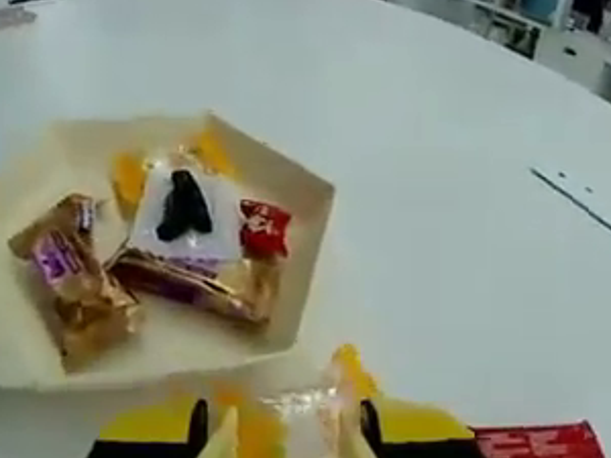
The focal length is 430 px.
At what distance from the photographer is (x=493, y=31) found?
3012mm

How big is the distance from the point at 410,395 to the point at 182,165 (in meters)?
0.18

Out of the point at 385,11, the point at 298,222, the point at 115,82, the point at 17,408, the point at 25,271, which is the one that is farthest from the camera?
the point at 385,11

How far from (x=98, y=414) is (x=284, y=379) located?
0.265 ft

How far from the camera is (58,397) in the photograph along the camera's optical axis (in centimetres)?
14.9

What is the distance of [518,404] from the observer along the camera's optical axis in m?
0.18

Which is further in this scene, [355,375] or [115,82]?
[115,82]

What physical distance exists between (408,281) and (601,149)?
45.8cm

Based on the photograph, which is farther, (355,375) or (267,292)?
(267,292)

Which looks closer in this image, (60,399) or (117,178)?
(60,399)

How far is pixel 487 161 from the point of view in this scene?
0.38 m

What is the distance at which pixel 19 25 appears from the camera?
587 millimetres

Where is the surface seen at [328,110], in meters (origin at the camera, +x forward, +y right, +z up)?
(0.407, 0.023, 0.115)

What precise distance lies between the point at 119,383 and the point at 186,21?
2.096 feet

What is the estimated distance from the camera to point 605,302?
0.815 ft

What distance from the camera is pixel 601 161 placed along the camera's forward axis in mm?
451

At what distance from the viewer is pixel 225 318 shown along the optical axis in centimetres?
19.3

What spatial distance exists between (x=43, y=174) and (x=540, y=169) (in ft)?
1.43

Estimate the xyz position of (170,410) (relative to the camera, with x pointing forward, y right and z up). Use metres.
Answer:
(0.094, -0.032, -0.044)

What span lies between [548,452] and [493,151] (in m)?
0.32

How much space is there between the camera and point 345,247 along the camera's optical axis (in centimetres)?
25.5

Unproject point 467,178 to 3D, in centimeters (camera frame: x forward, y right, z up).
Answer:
(34.7, 13.8, 4.3)

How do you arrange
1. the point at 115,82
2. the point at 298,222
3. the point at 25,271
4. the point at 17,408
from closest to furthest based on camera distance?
the point at 17,408 → the point at 25,271 → the point at 298,222 → the point at 115,82
